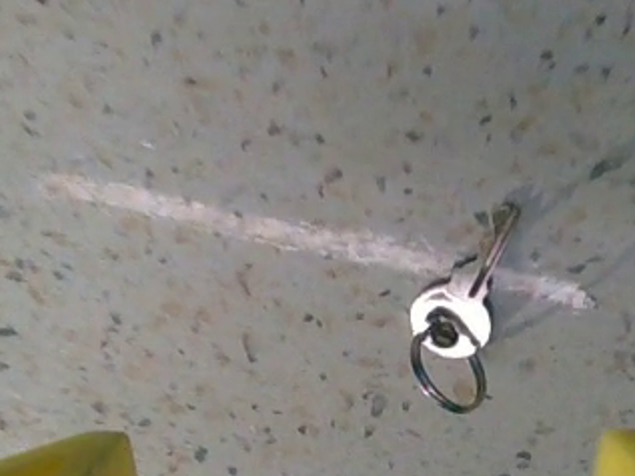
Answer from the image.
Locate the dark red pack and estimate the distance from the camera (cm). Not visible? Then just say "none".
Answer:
none
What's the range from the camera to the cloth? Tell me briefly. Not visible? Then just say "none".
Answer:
none
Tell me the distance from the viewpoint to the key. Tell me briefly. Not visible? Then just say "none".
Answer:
The key sits about 13.5 cm away.
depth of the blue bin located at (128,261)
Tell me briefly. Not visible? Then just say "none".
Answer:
none
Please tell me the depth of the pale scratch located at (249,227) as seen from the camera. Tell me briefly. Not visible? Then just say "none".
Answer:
Estimated at 14.2 cm.
